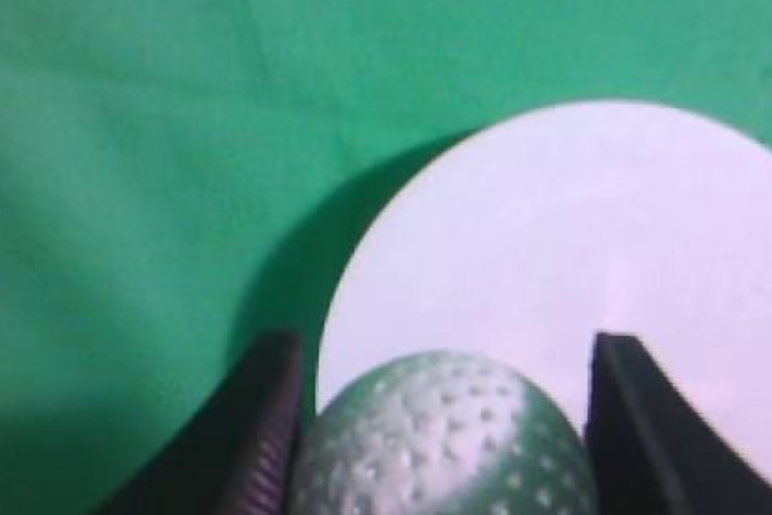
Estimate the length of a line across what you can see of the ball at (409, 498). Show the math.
Real span ≈ 3.4 cm
Endpoints: (291, 498), (595, 498)
Apparent span = 595 - 291 = 304 px
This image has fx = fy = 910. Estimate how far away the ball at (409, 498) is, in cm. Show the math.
Depth = focal length · real span / apparent span = 910 · 3.4 / 304 = 10.2 cm
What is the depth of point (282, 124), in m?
0.204
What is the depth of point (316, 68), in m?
0.204
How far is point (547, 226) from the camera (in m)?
0.189
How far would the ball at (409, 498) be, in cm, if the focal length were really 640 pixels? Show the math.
Depth = focal length · real span / apparent span = 640 · 3.4 / 304 = 7.2 cm
